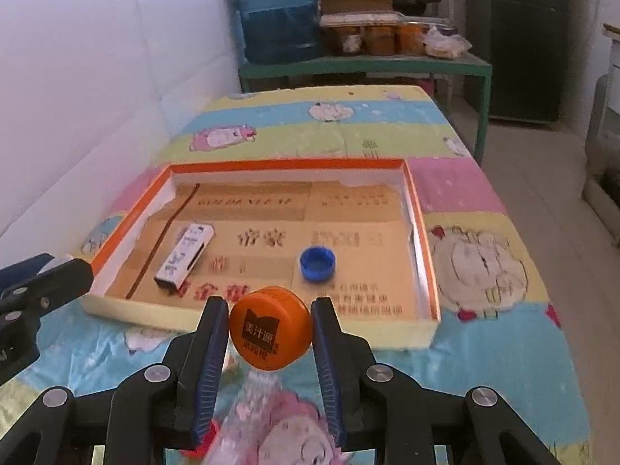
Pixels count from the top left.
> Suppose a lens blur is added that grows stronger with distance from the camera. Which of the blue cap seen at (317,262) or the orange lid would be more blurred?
the blue cap
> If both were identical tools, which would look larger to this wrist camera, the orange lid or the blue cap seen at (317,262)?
the orange lid
